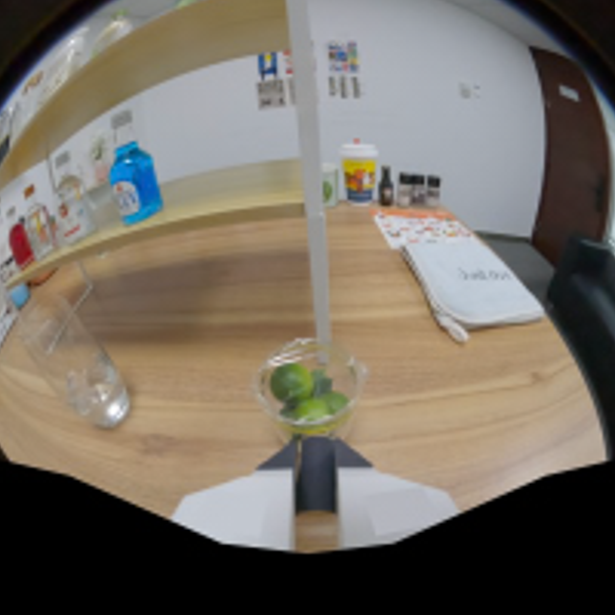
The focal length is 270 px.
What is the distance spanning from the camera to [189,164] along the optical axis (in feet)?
5.55

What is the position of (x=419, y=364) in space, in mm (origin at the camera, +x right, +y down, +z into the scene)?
(111, 56, 247)

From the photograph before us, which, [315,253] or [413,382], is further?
[413,382]

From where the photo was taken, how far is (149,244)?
0.55 meters

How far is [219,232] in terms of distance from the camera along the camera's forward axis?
0.54m

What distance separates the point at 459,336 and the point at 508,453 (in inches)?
5.48

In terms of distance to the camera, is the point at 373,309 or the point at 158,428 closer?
the point at 158,428

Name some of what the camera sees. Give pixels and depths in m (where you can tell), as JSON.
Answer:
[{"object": "white folded cloth", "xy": [472, 281], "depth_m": 0.312}, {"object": "blue bottle", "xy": [133, 182], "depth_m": 0.154}, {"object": "yellow-labelled container", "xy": [361, 173], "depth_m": 0.527}, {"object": "small clear glass bowl", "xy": [315, 392]}, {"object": "pale vertical post", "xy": [309, 167], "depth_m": 0.138}, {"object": "clear-sided shelf rack", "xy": [133, 59]}]

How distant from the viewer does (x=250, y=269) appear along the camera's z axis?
0.40 m

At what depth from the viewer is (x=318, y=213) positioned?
6.18 inches

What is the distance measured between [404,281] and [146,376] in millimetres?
348

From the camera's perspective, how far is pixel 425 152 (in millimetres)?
1634

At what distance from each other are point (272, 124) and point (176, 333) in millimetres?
1798

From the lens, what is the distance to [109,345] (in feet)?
0.97

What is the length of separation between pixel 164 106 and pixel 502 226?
308.2 centimetres

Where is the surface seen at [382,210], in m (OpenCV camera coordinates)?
(0.170, -0.220, 0.565)

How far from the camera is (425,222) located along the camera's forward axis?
50.8 cm

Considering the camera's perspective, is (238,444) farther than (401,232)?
No
